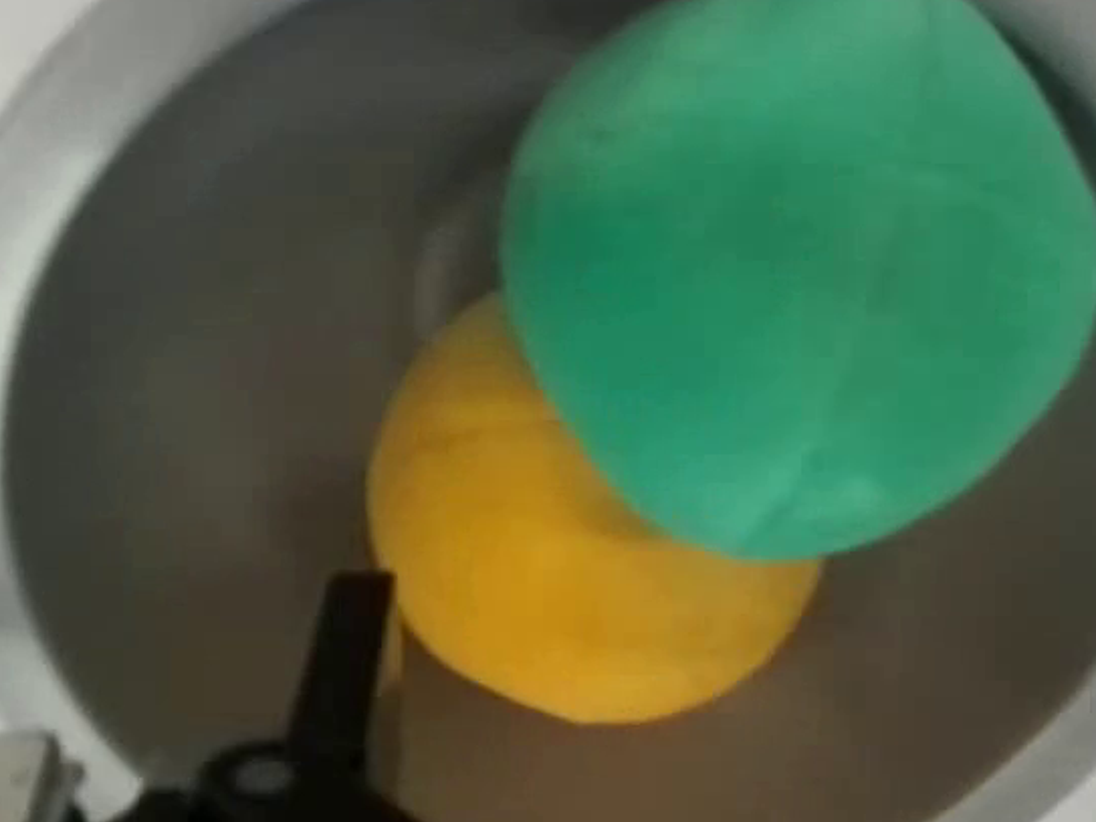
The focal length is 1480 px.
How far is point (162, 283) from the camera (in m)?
0.17
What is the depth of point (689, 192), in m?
0.14
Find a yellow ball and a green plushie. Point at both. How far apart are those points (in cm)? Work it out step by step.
Yellow ball: at (600, 619), depth ≈ 18.1 cm
Green plushie: at (798, 235), depth ≈ 14.2 cm
Gap across the image ≈ 4.4 cm
Depth gap = 18.1 - 14.2 = 3.9 cm
Distance = sqrt(gap across the image^2 + depth gap^2) = sqrt(4.4^2 + 3.9^2) = 5.9 cm
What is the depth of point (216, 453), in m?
0.18
